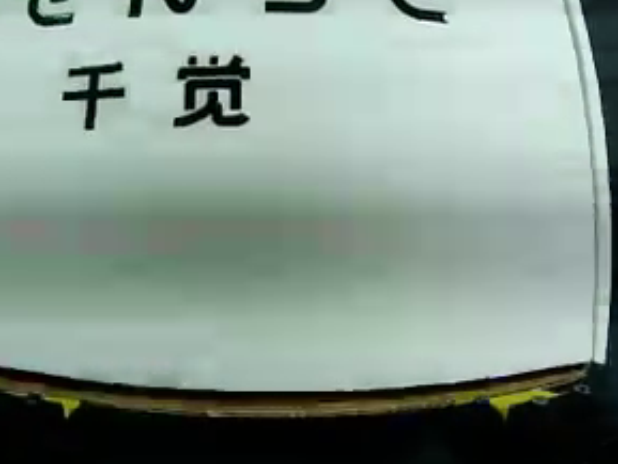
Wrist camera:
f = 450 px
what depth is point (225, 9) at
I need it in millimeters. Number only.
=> 84
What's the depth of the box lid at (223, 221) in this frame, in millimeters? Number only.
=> 83
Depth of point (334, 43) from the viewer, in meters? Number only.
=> 0.086
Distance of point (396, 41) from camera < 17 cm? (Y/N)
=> Y
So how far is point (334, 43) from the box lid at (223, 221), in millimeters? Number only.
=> 42
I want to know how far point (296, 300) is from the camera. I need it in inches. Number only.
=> 3.3
